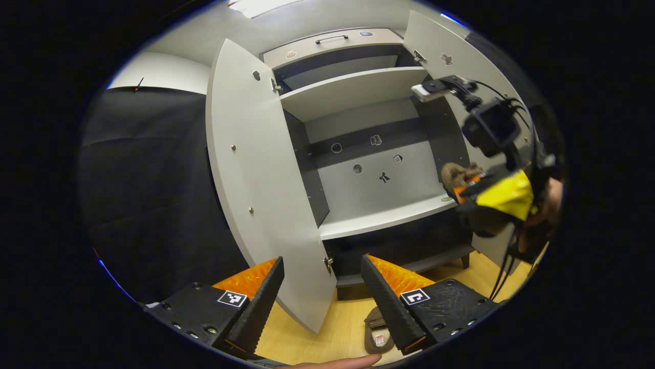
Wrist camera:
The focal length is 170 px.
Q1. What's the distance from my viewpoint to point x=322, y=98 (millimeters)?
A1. 451 millimeters

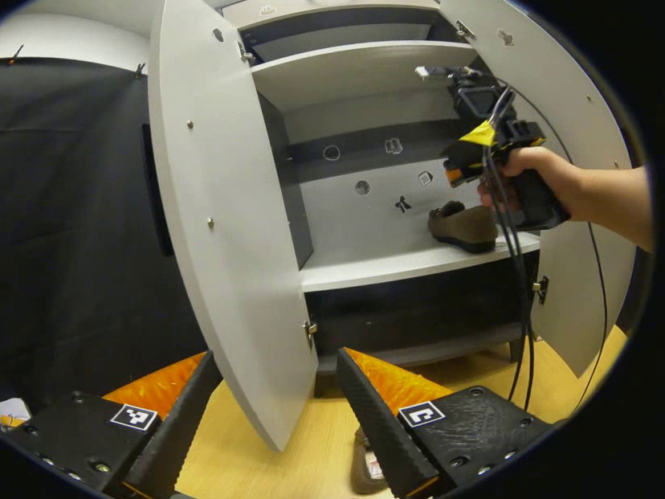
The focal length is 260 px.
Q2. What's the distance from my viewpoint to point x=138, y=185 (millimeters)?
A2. 647 millimeters

